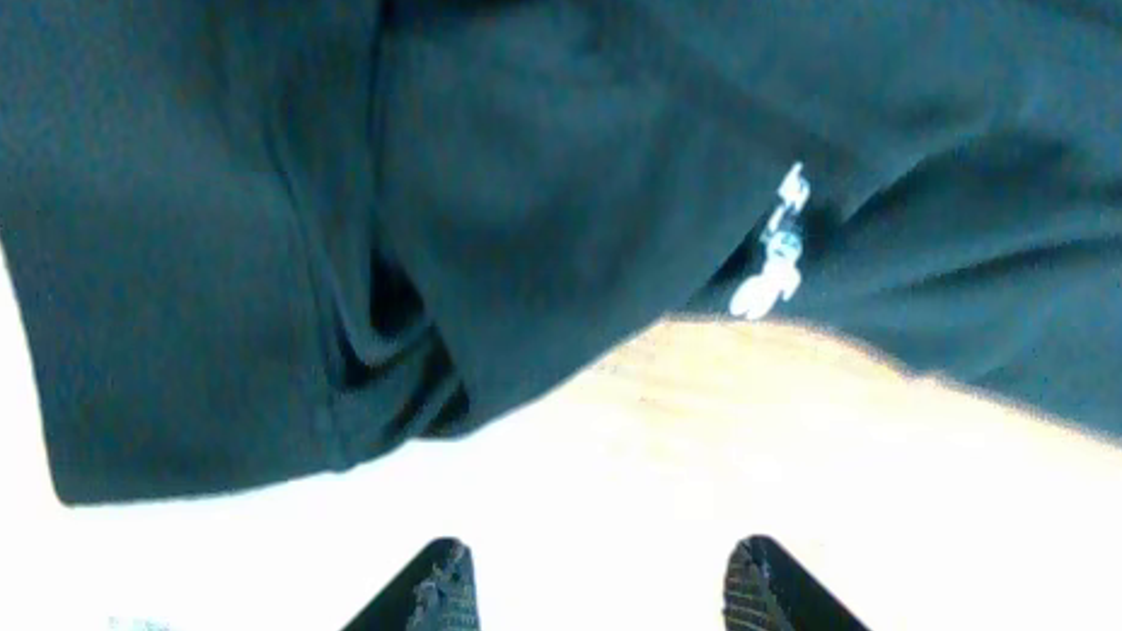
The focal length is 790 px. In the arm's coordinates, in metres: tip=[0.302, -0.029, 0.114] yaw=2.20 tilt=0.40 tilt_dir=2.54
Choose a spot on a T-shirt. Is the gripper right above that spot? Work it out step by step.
T-shirt: at (400, 119)
Spot straight below the gripper: (433, 304)
Gap right in the picture ~ -0.004 m
Gap up in the picture ~ 0.042 m
Picture right, in the arm's axes = (cos(yaw), sin(yaw)) = (cos(2.20), sin(2.20)) = (-0.589, 0.808)
Picture up, in the arm's axes = (-sin(yaw), cos(yaw)) = (-0.808, -0.589)
Move = gap right * picture right + gap up * picture up = -0.004 * (-0.589, 0.808) + 0.042 * (-0.808, -0.589) = (-0.032, -0.028) m
New position = tip + move = (0.302, -0.029) + (-0.032, -0.028) = (0.270, -0.057) m
Distance to move = sqrt((-0.032)**2 + (-0.028)**2) = 0.043 m
Lined up (within 0.02 m)? 0.043 >= 0.02, so no
